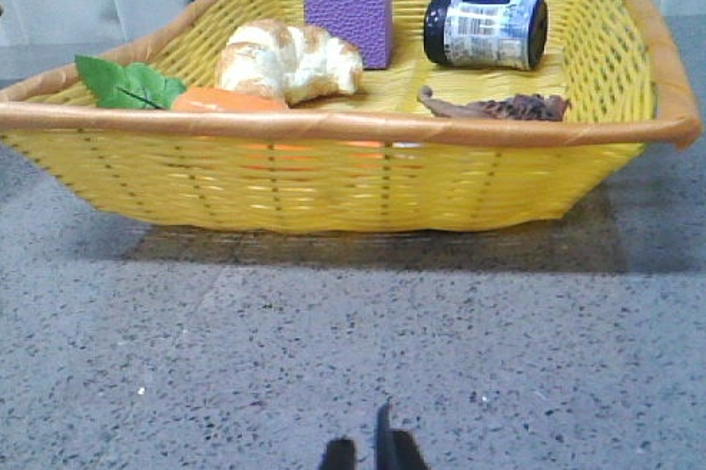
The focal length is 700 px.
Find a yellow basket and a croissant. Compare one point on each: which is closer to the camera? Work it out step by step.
Yellow basket: pixel (334, 171), depth ≈ 27.6 cm
Croissant: pixel (284, 59), depth ≈ 45.7 cm
Depths: 27.6 < 45.7
Answer: yellow basket
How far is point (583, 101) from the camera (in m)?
0.397
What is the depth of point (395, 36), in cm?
58.0
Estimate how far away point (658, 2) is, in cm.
66.9
